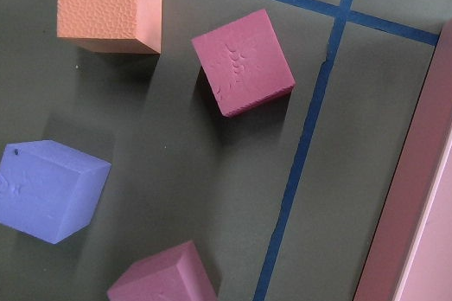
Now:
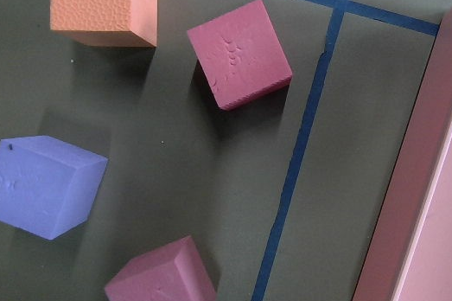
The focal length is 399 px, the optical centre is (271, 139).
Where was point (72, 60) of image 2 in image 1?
[76, 66]
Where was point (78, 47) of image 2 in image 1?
[83, 53]
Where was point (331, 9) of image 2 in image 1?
[333, 18]
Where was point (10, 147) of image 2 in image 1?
[16, 152]
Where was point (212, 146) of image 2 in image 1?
[214, 152]
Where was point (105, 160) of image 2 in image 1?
[109, 165]
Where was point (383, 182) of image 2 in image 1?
[382, 188]
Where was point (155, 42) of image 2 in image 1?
[159, 49]
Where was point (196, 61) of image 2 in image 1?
[200, 68]
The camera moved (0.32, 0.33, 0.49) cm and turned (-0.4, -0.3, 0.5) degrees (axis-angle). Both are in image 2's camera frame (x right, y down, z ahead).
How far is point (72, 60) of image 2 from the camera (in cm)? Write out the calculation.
Same point in image 1: (76, 66)
Lens distortion: small
Corrected for the turn = (76, 66) rotated by (0.4, 0.3, -0.5) degrees = (78, 65)
Parallax in x = 78 − 72 = 6 px, too small to triangulate
Depth ≈ 35.2 cm
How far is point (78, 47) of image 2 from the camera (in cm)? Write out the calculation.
Same point in image 1: (83, 53)
Lens distortion: small
Corrected for the turn = (83, 53) rotated by (0.4, 0.3, -0.5) degrees = (85, 52)
Parallax in x = 85 − 78 = 7 px, too small to triangulate
Depth ≈ 35.1 cm
